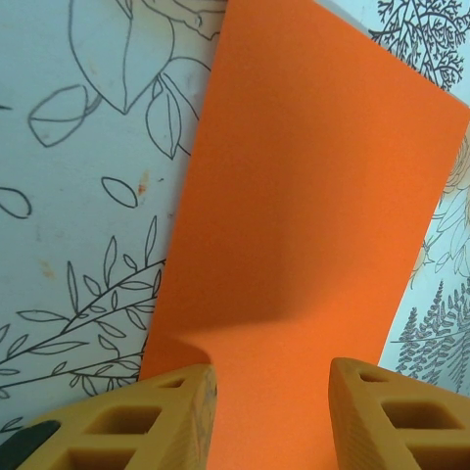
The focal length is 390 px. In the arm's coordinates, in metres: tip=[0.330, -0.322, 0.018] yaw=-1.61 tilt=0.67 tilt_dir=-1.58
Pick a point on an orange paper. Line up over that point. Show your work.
Orange paper: pixel (326, 147)
Spot straight below the gripper: (250, 360)
Offset right in the image ≈ 0.023 m
Offset up in the image ≈ 0.052 m
Image right, in the arm's axes = (cos(yaw), sin(yaw)) = (cos(-1.61), sin(-1.61)) = (-0.039, -0.999)
Image up, in the arm's axes = (-sin(yaw), cos(yaw)) = (0.999, -0.039)
Move = offset right × image right + offset up × image up = 0.023 × (-0.039, -0.999) + 0.052 × (0.999, -0.039) = (0.051, -0.025) m
New position = tip + move = (0.330, -0.322) + (0.051, -0.025) = (0.381, -0.347) m
Length of the move = √(0.051² + (-0.025)²) = 0.057 m
Lined up already (within 0.02 m)? 0.057 ≥ 0.02, so no
